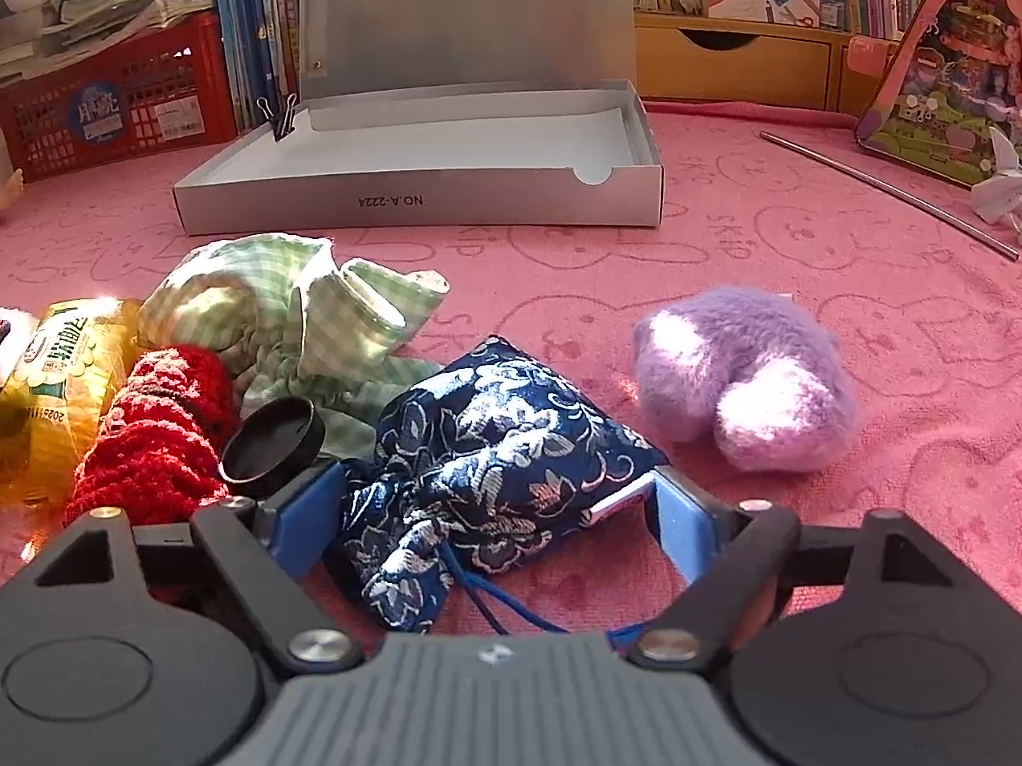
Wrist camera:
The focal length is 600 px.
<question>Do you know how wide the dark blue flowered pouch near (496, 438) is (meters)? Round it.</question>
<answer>About 0.06m</answer>
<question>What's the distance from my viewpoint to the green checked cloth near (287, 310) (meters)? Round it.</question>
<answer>About 0.19m</answer>
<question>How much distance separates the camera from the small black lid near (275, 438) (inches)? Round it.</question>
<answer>About 6in</answer>
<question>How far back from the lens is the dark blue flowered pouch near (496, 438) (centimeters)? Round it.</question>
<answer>About 15cm</answer>
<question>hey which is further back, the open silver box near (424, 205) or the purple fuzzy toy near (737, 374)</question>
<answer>The open silver box</answer>
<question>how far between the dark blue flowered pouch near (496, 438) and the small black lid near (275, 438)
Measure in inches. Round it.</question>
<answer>About 2in</answer>
